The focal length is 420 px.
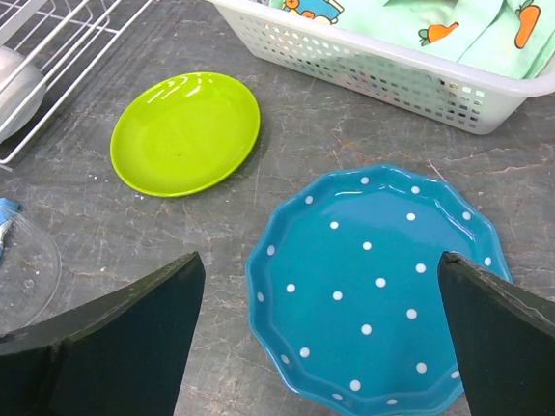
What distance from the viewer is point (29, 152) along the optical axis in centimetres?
47.4

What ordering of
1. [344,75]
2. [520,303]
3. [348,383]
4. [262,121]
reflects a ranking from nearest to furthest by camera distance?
1. [520,303]
2. [348,383]
3. [344,75]
4. [262,121]

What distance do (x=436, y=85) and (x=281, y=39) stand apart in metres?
0.154

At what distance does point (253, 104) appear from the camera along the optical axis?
1.377 feet

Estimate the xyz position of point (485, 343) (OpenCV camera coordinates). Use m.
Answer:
(0.054, 0.035, 0.101)

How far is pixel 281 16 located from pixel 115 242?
0.245 metres

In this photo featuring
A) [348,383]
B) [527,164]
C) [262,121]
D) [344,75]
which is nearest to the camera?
[348,383]

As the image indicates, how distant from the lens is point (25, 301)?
38.6 centimetres

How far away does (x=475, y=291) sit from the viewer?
0.108m

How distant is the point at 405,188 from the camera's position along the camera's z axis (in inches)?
13.51

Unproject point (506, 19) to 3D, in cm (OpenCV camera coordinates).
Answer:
(20.3, -16.8, 35.0)

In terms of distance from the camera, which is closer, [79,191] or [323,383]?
[323,383]

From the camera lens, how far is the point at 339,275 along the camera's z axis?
0.325m

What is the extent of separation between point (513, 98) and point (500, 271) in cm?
12.9

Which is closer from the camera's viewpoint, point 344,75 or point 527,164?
point 527,164

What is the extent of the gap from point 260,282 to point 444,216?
0.517ft

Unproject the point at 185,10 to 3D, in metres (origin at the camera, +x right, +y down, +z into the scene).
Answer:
(-0.113, -0.250, 0.544)

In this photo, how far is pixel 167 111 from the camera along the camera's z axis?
45.3cm

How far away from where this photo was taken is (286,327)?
31.5 cm

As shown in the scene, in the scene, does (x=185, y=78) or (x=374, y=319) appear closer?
(x=374, y=319)

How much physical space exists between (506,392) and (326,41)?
0.318 m

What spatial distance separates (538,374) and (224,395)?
0.897 ft

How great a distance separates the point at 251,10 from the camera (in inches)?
13.90
